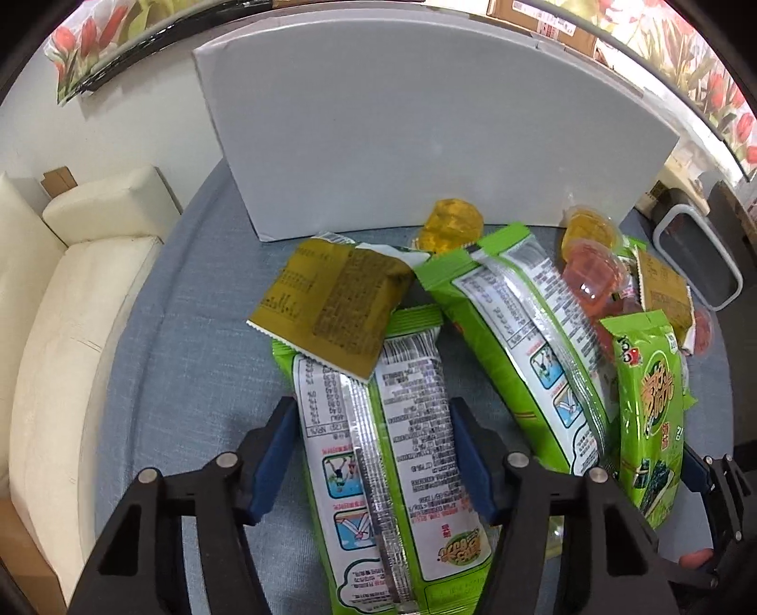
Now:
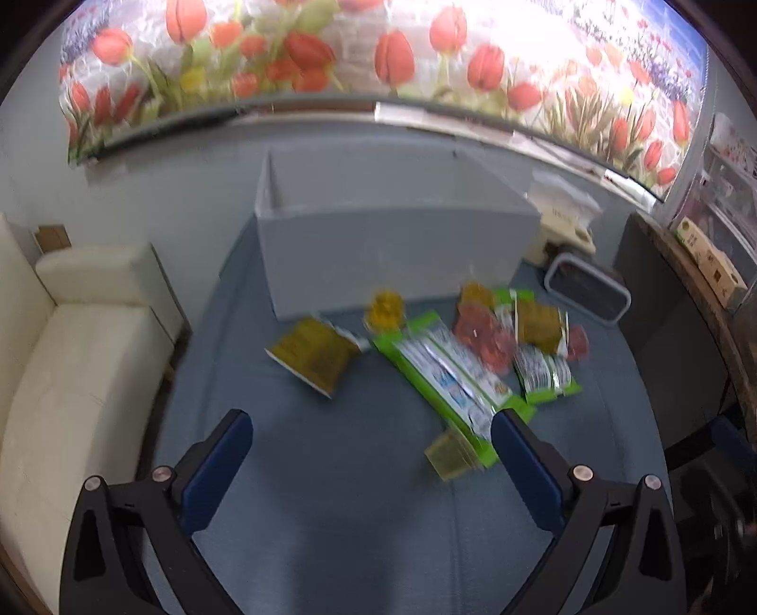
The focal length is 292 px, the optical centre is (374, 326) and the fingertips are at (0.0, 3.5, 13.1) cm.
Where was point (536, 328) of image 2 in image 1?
[664, 301]
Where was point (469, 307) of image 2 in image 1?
[581, 248]
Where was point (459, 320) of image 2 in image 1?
[565, 268]
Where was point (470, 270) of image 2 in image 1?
[569, 195]
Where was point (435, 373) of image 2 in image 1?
[533, 357]
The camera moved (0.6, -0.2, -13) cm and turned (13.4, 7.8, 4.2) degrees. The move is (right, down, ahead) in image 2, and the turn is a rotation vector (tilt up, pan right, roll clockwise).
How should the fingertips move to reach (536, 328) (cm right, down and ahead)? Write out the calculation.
In image 1: (664, 301)
Lens distortion: too large to triangulate
Depth ≈ 28.8 cm
Right of the camera ≈ 18.0 cm
Down from the camera ≈ 0.2 cm
From the fingertips = (right, down, depth) - fingertips = (18.0, 0.2, 28.8) - (0.0, 3.5, 13.1) = (18.0, -3.3, 15.7) cm
Is that point where the fingertips would close? no
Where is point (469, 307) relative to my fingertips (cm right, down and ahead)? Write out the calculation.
In image 1: (581, 248)
Lens distortion: too large to triangulate
Depth ≈ 29.3 cm
Right of the camera ≈ 10.0 cm
Down from the camera ≈ -2.1 cm
From the fingertips = (right, down, depth) - fingertips = (10.0, -2.1, 29.3) - (0.0, 3.5, 13.1) = (10.0, -5.6, 16.2) cm
Is that point where the fingertips would close? no
